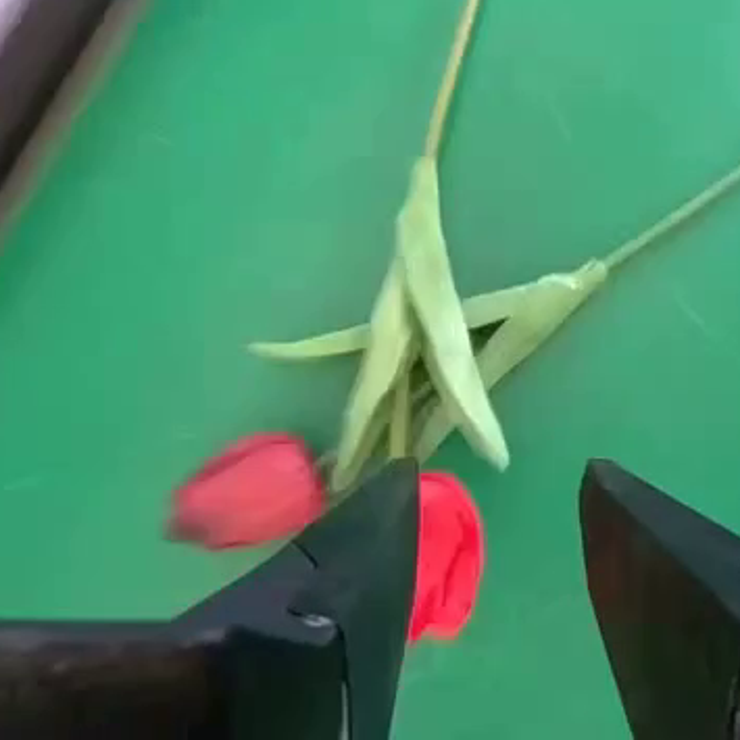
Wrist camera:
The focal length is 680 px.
> In a mirrored copy of this image, which would be further right, the pinkish-red flower at (255, 497) or the leaf at (422, 247)?
The pinkish-red flower.
> Pulling a string tight with the leaf at (422, 247) as the anchor and the pinkish-red flower at (255, 497) as the far end, which way does it stretch in the image, left or right?
Left.
